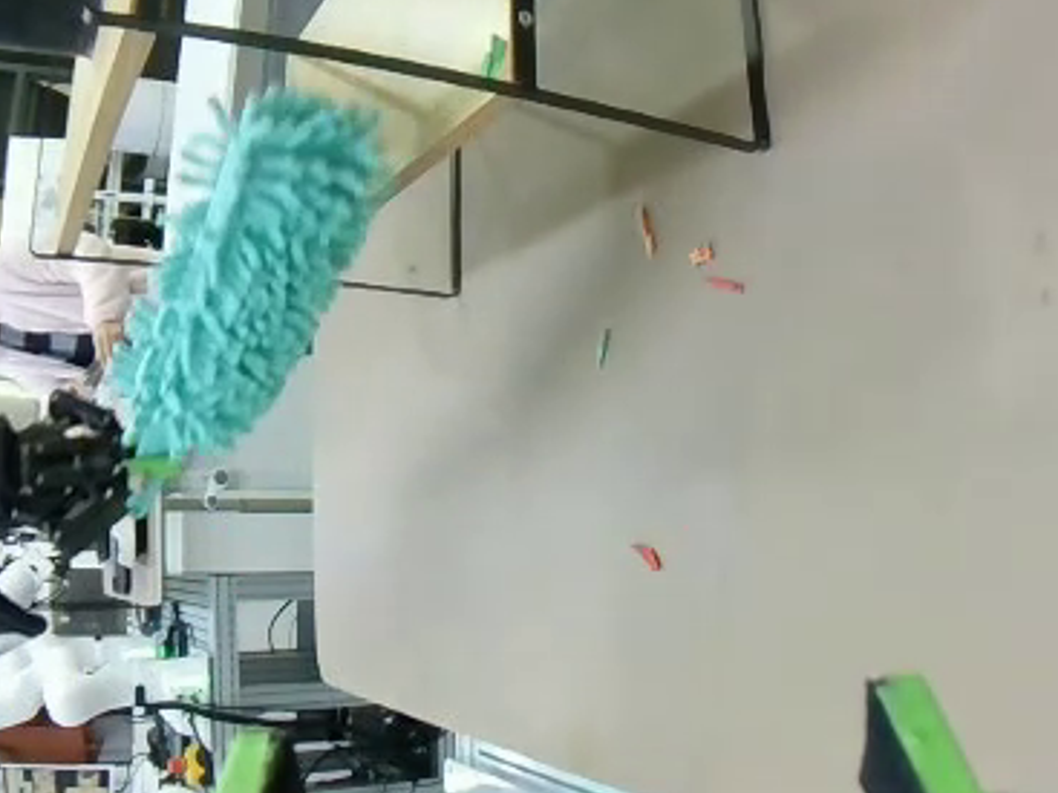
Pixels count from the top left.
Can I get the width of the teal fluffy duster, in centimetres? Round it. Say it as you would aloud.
Ten centimetres
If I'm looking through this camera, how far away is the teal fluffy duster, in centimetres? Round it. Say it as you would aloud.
Fifty-three centimetres
